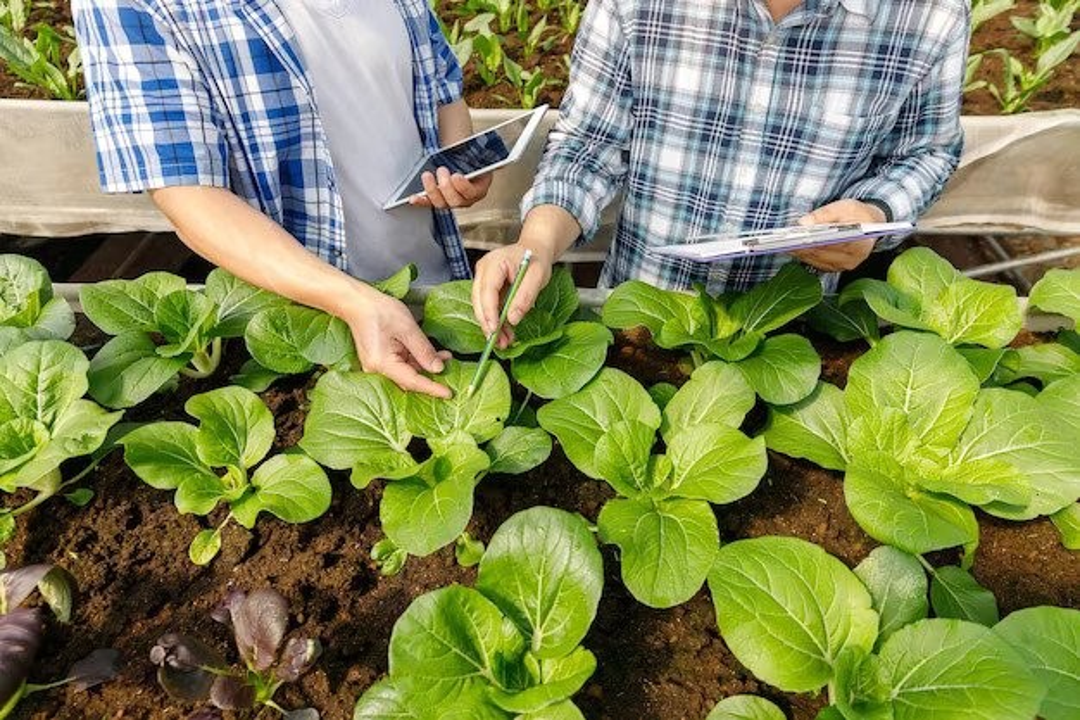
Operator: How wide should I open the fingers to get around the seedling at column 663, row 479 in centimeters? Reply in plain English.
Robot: Maybe 21.0 centimeters.
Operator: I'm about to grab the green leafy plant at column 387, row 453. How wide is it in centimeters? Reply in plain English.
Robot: It's about 23.0 centimeters across.
